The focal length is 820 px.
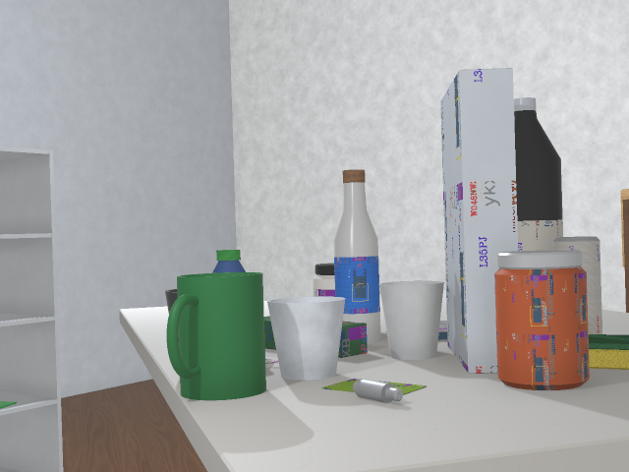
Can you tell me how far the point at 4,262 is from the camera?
2016 millimetres

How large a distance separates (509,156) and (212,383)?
14.53 inches

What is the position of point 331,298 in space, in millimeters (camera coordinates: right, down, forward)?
(19, 67, 879)

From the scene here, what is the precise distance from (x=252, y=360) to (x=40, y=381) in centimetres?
133.4

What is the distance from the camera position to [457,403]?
27.10 inches

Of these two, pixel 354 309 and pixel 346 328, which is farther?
pixel 354 309

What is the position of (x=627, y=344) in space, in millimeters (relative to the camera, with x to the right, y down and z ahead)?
(316, 110, 815)

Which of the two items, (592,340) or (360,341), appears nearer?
(592,340)

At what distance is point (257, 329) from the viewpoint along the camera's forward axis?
30.00 inches

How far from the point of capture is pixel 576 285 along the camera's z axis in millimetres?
728

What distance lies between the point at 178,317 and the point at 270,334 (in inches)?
13.68

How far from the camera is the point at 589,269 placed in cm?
92.7

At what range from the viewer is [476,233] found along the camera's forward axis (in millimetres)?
825

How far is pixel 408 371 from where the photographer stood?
856 millimetres

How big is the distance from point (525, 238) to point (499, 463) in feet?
1.671

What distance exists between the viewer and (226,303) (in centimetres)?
74.2

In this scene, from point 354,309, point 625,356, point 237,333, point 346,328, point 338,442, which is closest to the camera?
point 338,442
